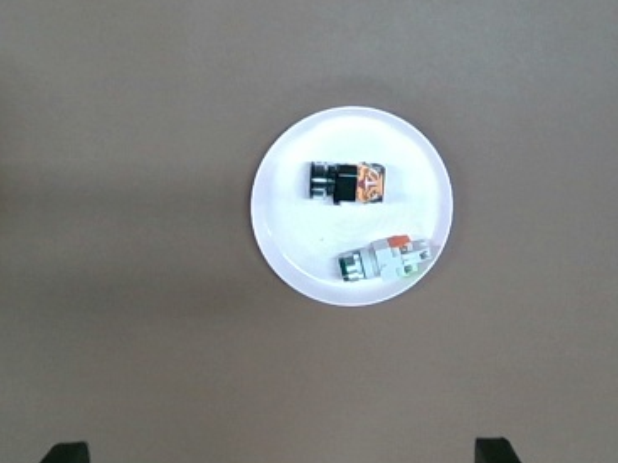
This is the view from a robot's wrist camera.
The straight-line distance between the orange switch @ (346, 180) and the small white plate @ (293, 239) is 8 centimeters.
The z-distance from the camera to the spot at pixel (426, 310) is 63 centimeters.
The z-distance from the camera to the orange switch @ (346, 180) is 59 centimeters.
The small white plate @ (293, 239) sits 62 centimeters from the camera.
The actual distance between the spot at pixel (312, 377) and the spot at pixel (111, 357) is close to 20 centimeters.
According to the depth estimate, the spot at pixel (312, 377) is 65 centimeters from the camera.
